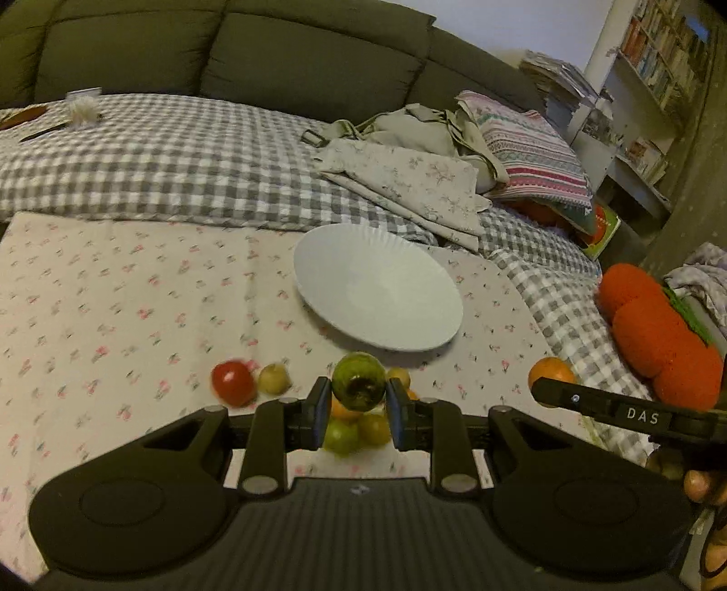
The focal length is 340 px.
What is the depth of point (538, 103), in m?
0.977
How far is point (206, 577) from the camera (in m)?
0.034
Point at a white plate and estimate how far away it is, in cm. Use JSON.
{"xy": [372, 284], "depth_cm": 44.4}
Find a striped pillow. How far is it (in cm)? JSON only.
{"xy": [541, 165], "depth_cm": 65.8}
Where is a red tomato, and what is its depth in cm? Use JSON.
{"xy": [233, 382], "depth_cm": 25.8}
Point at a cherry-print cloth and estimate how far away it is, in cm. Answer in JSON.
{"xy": [119, 318], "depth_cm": 28.2}
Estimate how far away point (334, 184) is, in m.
0.514
